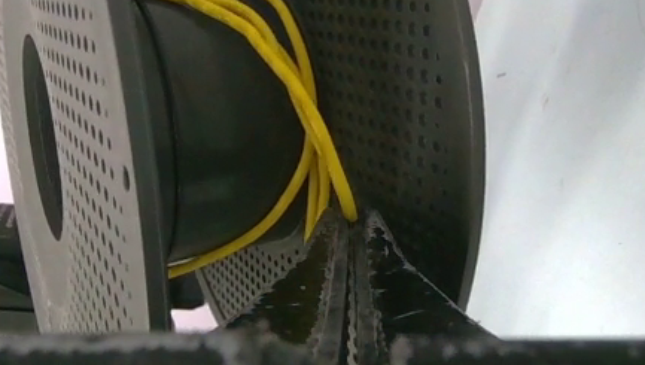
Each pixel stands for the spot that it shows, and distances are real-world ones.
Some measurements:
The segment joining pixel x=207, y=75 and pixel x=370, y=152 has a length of 4.4 cm.
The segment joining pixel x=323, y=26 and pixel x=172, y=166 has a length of 5.1 cm.
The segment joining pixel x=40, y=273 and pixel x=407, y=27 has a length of 14.2 cm.
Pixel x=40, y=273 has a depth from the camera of 20.6 cm.
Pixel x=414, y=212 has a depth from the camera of 13.9 cm.
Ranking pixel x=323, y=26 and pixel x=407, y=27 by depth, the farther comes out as pixel x=323, y=26.
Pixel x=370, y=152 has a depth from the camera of 15.1 cm.
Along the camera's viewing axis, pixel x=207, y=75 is 15.7 cm out.
